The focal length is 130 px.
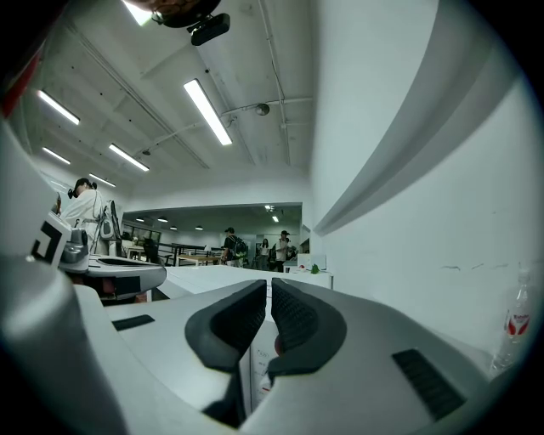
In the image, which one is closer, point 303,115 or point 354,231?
point 354,231

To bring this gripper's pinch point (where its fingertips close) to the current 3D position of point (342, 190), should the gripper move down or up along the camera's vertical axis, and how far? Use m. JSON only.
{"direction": "up", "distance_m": 0.228}

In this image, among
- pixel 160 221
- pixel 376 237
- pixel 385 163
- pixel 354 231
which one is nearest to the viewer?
pixel 385 163

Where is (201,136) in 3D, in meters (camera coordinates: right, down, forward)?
(-1.513, -1.708, 2.381)

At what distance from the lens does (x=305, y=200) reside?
8.994 ft

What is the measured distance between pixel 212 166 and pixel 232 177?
0.828 meters

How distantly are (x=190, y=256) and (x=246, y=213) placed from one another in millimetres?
2464

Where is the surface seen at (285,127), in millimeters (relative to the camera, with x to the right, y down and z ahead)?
(242, -1392, 1823)

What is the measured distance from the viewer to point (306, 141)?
2245 millimetres

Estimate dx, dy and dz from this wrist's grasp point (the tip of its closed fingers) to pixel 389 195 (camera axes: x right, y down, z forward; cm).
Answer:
(65.8, -15.3, 44.3)

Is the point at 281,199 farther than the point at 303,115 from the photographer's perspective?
Yes

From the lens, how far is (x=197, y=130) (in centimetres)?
221.1

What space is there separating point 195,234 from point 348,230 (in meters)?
4.987

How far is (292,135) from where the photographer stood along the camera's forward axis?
2.151 metres

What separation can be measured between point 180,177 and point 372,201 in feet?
15.815

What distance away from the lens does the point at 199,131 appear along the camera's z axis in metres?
2.236

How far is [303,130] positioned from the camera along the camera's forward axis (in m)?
2.000

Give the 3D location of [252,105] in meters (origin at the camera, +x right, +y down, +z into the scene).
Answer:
(-0.247, -1.566, 1.531)

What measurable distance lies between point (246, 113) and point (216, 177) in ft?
6.621

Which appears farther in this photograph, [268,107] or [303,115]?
[303,115]

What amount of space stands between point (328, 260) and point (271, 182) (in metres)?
2.085

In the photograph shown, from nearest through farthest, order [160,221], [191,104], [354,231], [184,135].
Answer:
[354,231]
[191,104]
[184,135]
[160,221]

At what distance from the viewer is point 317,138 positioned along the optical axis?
156.8 centimetres

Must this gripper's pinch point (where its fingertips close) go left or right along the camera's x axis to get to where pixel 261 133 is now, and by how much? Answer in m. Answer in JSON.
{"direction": "left", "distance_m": 0.163}

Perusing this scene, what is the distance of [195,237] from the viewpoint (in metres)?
4.480

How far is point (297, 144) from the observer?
7.683 ft

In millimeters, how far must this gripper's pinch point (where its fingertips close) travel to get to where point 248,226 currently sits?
4742
